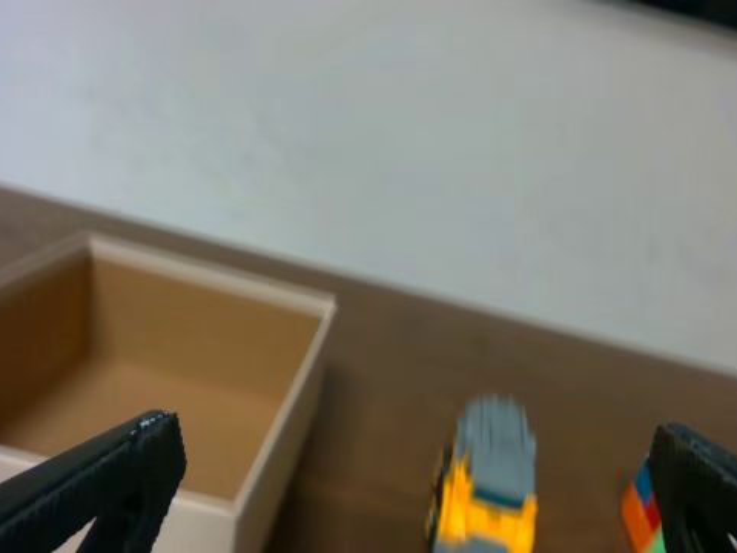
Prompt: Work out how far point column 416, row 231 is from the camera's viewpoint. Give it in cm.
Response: 59.5 cm

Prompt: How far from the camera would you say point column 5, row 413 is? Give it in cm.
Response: 32.8 cm

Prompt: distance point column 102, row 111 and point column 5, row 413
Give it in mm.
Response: 395 mm

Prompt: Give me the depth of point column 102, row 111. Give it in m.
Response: 0.599 m

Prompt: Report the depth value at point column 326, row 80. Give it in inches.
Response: 21.4 in

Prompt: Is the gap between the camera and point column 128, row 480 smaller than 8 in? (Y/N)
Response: Y

